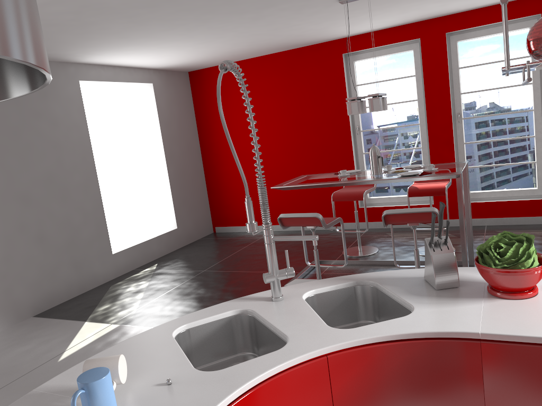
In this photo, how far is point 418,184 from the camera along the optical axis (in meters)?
5.13

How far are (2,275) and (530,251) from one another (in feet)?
15.0

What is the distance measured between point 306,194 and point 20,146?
12.3ft

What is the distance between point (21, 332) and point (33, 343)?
40 centimetres

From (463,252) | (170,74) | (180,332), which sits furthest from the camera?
(170,74)

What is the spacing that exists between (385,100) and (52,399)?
375cm

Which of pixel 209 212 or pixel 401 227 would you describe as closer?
pixel 401 227

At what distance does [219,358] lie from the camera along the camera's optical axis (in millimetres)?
1803

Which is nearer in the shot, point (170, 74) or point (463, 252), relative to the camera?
point (463, 252)

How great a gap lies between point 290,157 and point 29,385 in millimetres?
4523

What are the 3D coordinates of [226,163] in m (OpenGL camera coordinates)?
(-0.70, 0.62, -7.38)

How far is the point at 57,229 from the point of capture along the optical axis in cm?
510

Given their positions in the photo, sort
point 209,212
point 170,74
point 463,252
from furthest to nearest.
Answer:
point 209,212
point 170,74
point 463,252

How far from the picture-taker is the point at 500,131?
5.73 m

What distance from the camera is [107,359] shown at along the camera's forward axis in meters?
1.30

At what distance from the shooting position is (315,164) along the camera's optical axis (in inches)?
265

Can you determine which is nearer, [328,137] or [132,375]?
[132,375]

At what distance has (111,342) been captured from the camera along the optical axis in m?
3.87

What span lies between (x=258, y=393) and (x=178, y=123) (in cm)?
618

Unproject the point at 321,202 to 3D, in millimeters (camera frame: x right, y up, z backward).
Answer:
(733, 12, -6809)

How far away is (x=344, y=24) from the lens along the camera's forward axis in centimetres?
530

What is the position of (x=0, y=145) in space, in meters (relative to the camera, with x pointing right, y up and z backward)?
(-2.63, 0.56, -4.57)

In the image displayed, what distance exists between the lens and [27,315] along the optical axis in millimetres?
4736
